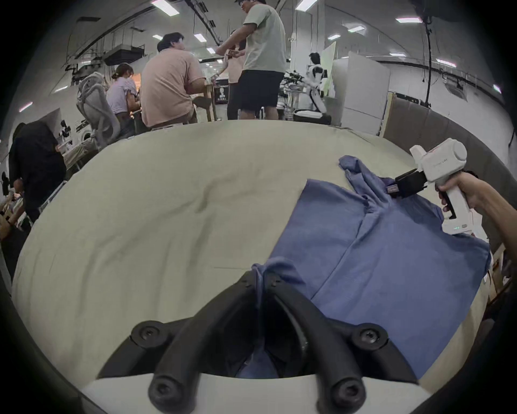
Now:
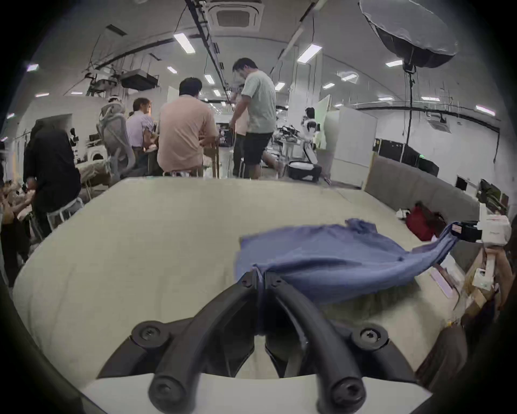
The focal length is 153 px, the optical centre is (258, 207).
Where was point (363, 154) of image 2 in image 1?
[376, 104]
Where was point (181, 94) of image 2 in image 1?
[162, 48]
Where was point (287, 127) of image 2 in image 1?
[291, 73]
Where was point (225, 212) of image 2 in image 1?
[202, 150]
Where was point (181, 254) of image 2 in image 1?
[123, 213]
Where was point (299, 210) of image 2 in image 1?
[309, 144]
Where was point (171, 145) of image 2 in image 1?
[152, 96]
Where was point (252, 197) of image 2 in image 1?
[244, 132]
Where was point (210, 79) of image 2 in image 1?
[200, 37]
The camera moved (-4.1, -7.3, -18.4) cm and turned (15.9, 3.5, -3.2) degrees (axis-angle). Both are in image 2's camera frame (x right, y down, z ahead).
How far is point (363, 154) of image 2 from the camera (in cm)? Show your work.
Same point in image 1: (376, 104)
Lens distortion: too large to triangulate
Depth ≈ 279.6 cm
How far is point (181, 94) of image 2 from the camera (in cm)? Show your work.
Same point in image 1: (162, 48)
Lens distortion: too large to triangulate
Depth ≈ 99.6 cm
